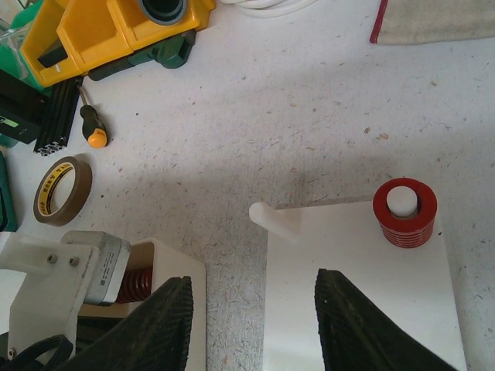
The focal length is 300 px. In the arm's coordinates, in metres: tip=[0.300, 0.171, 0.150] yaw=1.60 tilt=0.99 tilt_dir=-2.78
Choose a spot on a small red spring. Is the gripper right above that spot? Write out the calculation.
Small red spring: pixel (134, 290)
Where the gripper would land: (341, 309)
Gap right in the picture ≈ -0.167 m
Gap up in the picture ≈ 0.017 m
Picture right, in the arm's axes = (cos(yaw), sin(yaw)) = (cos(1.60), sin(1.60)) = (-0.029, 1.000)
Picture up, in the arm's axes = (-sin(yaw), cos(yaw)) = (-1.000, -0.029)
Move = gap right * picture right + gap up * picture up = -0.167 * (-0.029, 1.000) + 0.017 * (-1.000, -0.029) = (-0.012, -0.167) m
New position = tip + move = (0.300, 0.171) + (-0.012, -0.167) = (0.288, 0.004) m
Distance to move = sqrt((-0.012)^2 + (-0.167)^2) = 0.167 m
Lined up (within 0.02 m)? 0.167 >= 0.02, so no
